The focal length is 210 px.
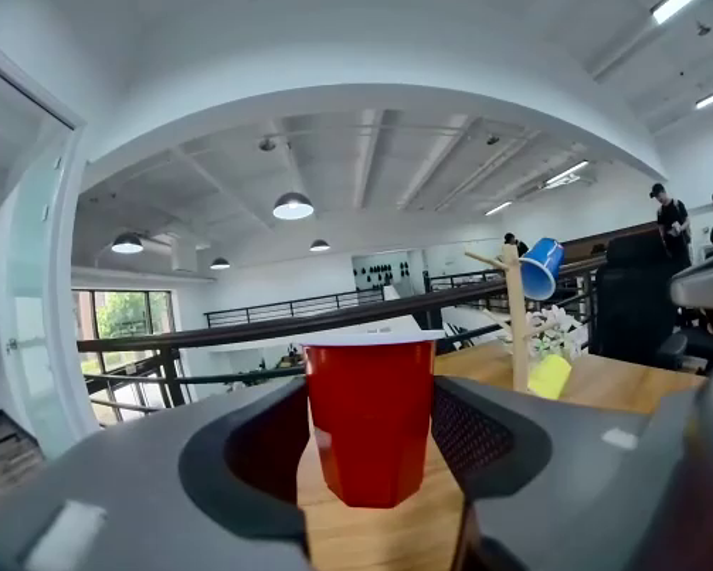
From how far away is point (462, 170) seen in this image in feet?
14.565

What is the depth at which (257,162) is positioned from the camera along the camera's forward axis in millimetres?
3262

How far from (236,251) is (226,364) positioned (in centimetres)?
405.4

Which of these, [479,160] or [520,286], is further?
[479,160]

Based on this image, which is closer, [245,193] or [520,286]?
[520,286]

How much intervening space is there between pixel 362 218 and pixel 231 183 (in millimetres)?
4028

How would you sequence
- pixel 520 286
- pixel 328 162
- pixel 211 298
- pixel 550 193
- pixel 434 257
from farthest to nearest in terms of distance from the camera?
pixel 434 257
pixel 211 298
pixel 550 193
pixel 328 162
pixel 520 286

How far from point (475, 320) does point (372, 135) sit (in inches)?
173.73

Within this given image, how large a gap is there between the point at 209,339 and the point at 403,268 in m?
7.399

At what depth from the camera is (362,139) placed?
3.326 meters

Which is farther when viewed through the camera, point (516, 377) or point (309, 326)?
point (309, 326)

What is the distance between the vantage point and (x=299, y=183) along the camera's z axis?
13.404ft

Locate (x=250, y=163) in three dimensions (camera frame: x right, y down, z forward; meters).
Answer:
(-1.894, -2.124, 3.231)

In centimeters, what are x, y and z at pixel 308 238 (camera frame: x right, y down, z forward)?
(-151.6, -146.0, 650.9)

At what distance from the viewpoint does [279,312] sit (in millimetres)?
6497

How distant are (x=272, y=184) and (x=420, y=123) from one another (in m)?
3.138

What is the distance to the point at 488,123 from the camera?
2598mm

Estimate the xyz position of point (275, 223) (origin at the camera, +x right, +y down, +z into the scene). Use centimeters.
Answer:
(-252.1, -192.1, 626.8)

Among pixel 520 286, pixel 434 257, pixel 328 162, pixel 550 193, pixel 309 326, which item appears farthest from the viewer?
pixel 434 257

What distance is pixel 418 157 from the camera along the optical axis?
406.5 cm

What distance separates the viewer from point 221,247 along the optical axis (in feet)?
20.280

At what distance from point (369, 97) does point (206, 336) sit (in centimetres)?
149.9

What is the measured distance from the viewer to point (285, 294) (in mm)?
6520
